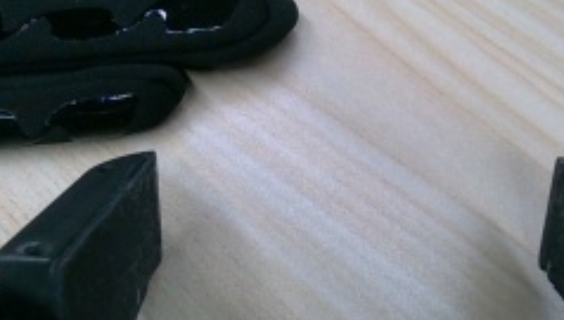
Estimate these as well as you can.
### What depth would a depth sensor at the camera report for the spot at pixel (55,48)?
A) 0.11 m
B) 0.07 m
A) 0.11 m

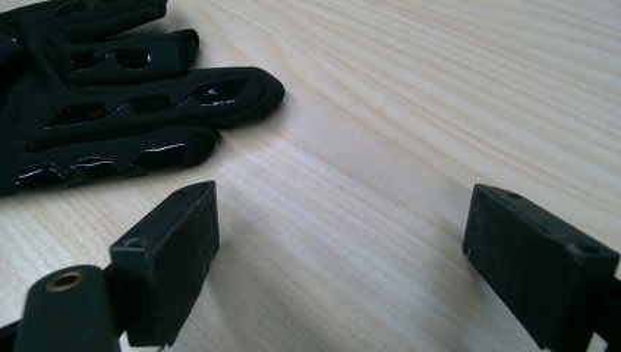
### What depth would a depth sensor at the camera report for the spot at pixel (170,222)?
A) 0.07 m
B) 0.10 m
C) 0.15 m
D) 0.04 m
A) 0.07 m

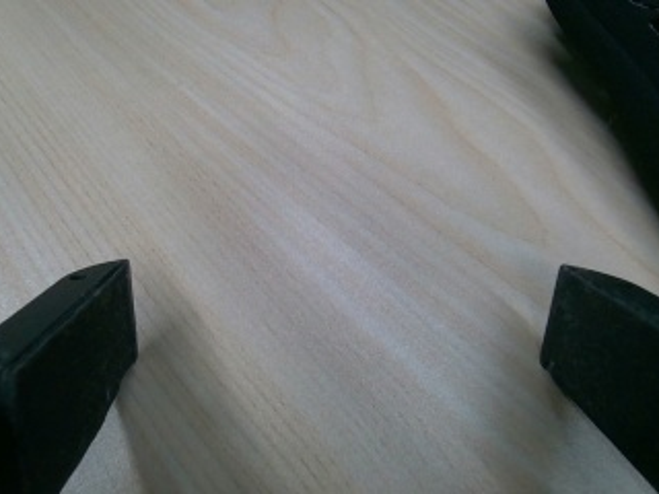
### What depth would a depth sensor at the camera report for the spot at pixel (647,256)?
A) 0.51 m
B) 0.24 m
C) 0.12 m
C) 0.12 m

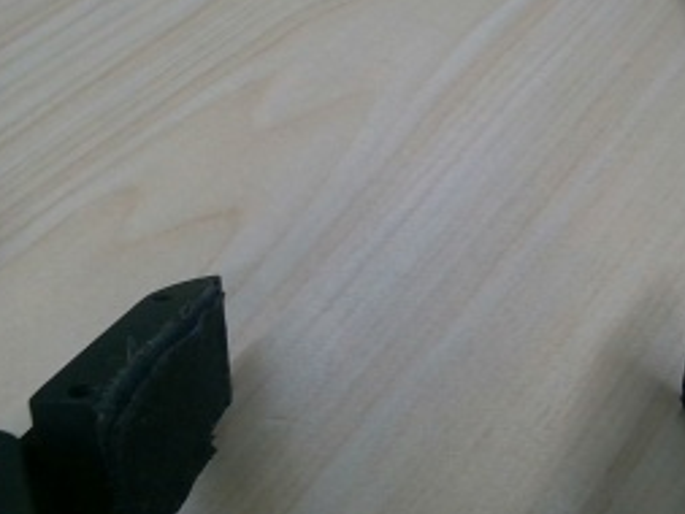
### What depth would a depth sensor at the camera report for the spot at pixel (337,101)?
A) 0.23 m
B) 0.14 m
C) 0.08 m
B) 0.14 m

